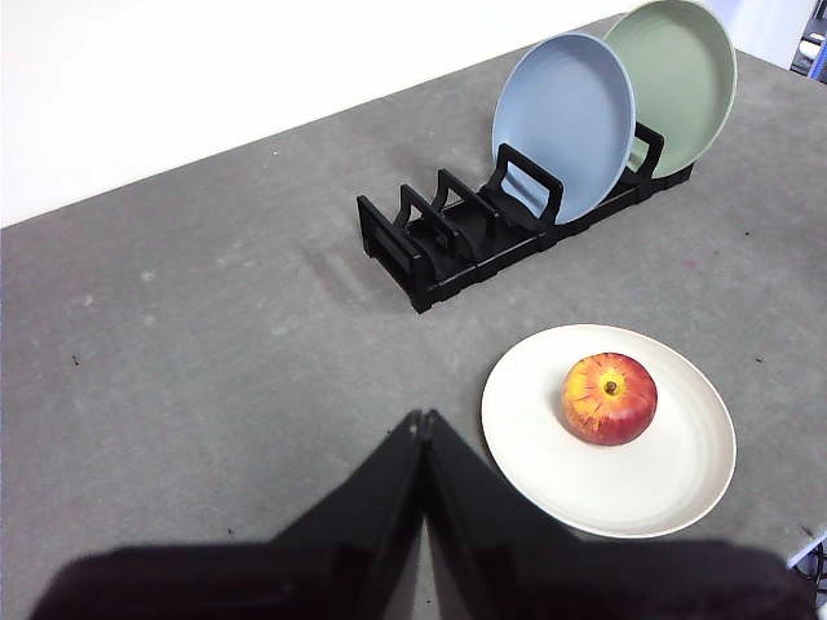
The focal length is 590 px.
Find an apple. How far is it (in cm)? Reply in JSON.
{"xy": [610, 393], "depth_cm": 47.1}
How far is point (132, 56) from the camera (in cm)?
69.3
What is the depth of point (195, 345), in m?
0.588
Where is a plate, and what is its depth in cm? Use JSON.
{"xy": [648, 487], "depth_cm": 46.1}
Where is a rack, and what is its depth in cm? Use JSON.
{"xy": [460, 242], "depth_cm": 62.8}
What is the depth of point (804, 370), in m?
0.532
